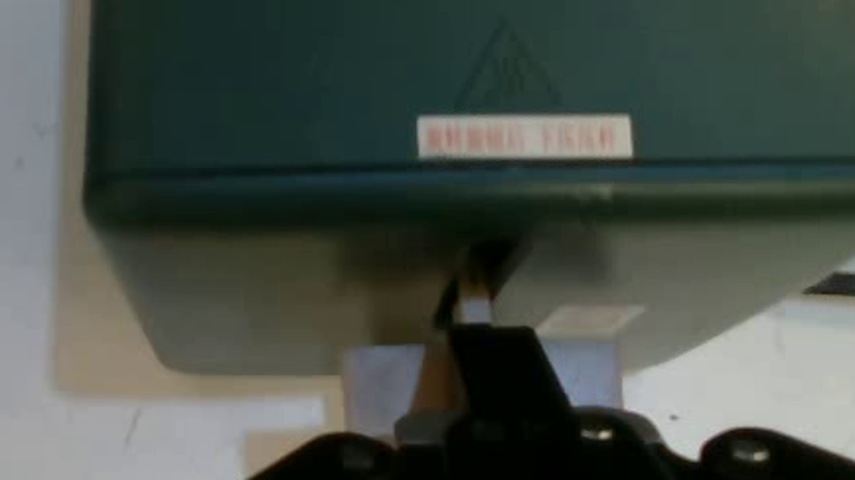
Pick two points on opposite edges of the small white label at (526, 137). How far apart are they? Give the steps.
Real size ≈ 3.1 cm
Endpoints: (417, 137), (632, 137)
Apparent size = 632 - 417 = 215 px
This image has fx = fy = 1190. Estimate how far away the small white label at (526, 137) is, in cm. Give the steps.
Distance from the camera = focal length * real size / apparent size = 1190 * 3.1 / 215 = 17.2 cm
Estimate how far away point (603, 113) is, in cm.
17.3
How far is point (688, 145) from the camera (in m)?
0.17
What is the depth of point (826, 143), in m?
0.17
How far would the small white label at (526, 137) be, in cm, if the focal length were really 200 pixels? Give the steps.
Distance from the camera = focal length * real size / apparent size = 200 * 3.1 / 215 = 2.9 cm
